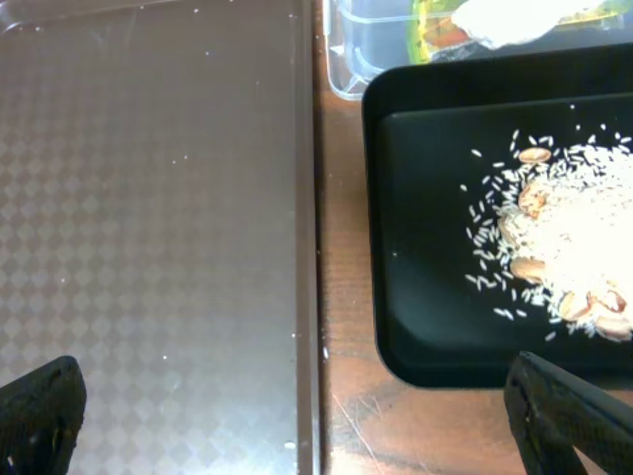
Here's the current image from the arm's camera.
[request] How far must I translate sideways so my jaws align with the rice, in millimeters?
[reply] Right by 189mm.
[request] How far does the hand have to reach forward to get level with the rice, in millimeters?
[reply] 156mm.
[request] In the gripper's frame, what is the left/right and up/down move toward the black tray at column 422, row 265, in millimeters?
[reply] Right by 85mm, then down by 58mm.
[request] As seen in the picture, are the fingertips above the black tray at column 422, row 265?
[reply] No.
